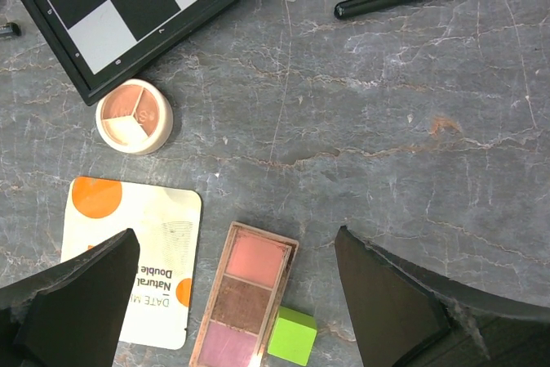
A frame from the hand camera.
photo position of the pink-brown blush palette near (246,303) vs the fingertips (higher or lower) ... lower
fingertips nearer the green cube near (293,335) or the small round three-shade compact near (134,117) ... green cube
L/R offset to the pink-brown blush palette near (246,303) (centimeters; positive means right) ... 0.6
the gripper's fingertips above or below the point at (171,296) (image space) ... above
